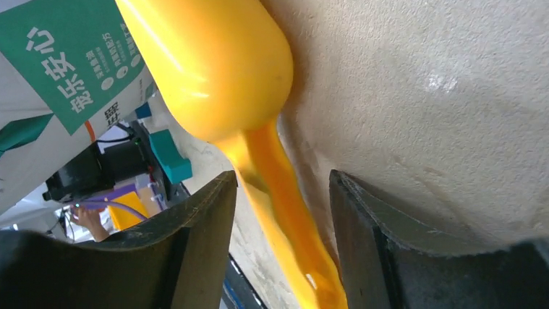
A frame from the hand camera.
How far is the yellow plastic scoop from me, looking through this camera? Tell me briefly.
Answer: 12.0cm from the camera.
Which way is the yellow plastic scoop from the fingertips, left or right, and how far? Answer in a sentence.
Answer: I'd say 2.5cm to the left.
